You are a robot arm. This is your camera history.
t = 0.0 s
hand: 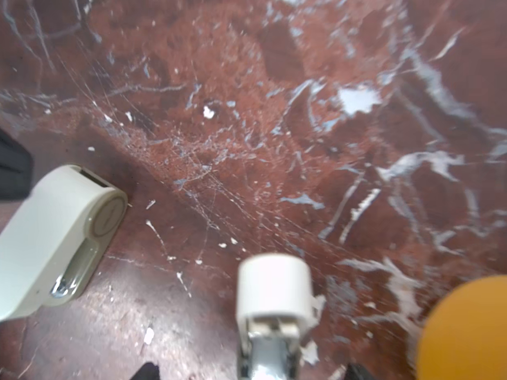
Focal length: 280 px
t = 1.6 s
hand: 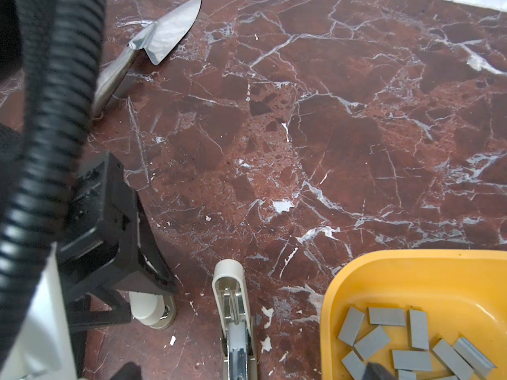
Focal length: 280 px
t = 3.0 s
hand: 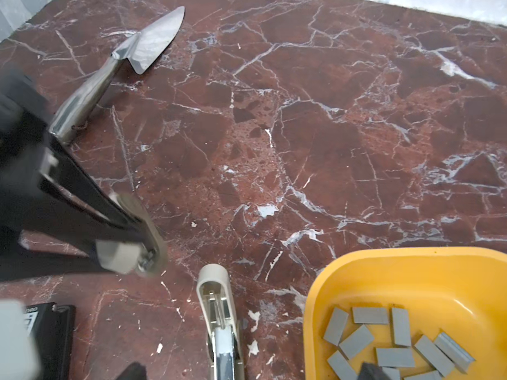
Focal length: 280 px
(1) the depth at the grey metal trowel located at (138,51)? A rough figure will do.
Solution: 0.39 m.
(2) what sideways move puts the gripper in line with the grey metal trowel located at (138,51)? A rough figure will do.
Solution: 0.15 m left.
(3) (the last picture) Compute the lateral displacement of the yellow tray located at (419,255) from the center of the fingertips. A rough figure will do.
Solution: 0.12 m right.
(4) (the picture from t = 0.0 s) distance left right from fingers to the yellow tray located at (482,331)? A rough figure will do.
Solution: 0.08 m right.
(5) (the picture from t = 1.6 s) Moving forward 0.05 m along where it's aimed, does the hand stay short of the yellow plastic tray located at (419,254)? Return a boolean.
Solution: True
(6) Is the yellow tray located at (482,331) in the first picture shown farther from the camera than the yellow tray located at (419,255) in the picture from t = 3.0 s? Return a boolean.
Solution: False
